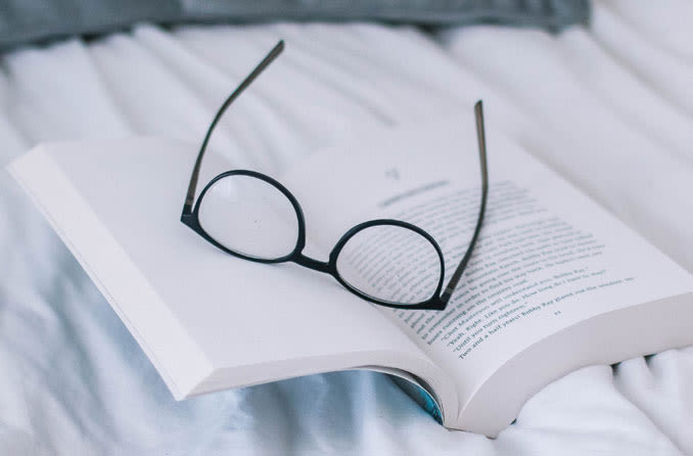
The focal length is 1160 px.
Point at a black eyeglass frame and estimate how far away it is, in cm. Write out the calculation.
Pixel: (337, 248)
Edge pixels: (193, 169), (469, 255)
Size in pixels = √((469 - 193)² + (255 - 169)²) = 289 px
Physical size ≈ 13.8 cm
Distance from the camera = focal length × physical size / size in pixels = 1160 × 13.8 / 289 = 55.4 cm
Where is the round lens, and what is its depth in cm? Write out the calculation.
Pixel: (390, 265)
Edge pixels: (339, 253), (440, 275)
Size in pixels = √((440 - 339)² + (275 - 253)²) = 103 px
Physical size ≈ 5.3 cm
Distance from the camera = focal length × physical size / size in pixels = 1160 × 5.3 / 103 = 59.7 cm
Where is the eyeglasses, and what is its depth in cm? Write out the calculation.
Pixel: (359, 249)
Edge pixels: (190, 188), (460, 274)
Size in pixels = √((460 - 190)² + (274 - 188)²) = 283 px
Physical size ≈ 13.9 cm
Distance from the camera = focal length × physical size / size in pixels = 1160 × 13.9 / 283 = 57.0 cm
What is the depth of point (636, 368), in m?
0.569
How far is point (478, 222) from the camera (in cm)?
62.1
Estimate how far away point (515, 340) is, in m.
0.541
